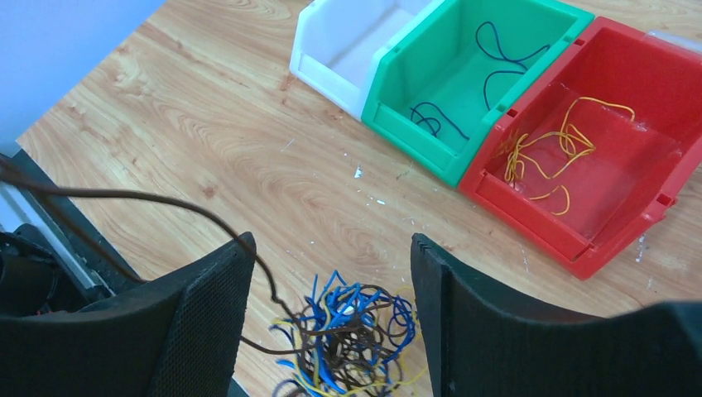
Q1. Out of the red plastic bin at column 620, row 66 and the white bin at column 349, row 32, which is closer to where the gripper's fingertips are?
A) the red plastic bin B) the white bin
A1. A

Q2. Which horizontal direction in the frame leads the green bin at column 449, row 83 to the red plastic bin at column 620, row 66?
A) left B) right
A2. B

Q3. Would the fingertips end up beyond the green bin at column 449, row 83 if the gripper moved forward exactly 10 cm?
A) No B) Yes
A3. A

